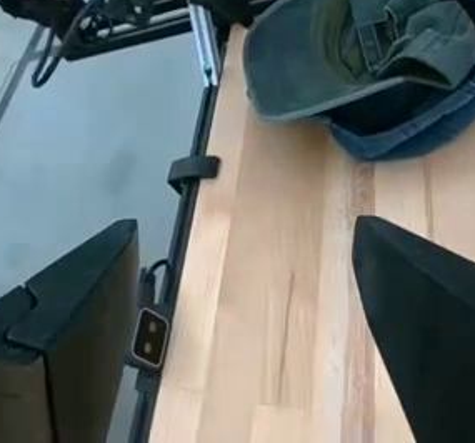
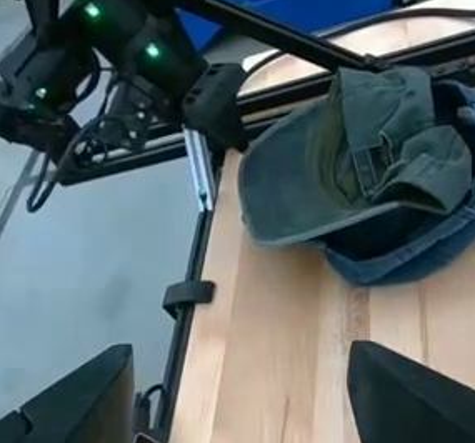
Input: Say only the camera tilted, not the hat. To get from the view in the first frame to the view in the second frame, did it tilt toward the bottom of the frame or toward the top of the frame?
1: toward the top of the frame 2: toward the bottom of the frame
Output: 1
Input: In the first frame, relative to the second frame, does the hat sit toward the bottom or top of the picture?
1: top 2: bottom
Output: 1
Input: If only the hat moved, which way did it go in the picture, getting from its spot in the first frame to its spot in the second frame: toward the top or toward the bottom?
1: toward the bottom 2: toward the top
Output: 1
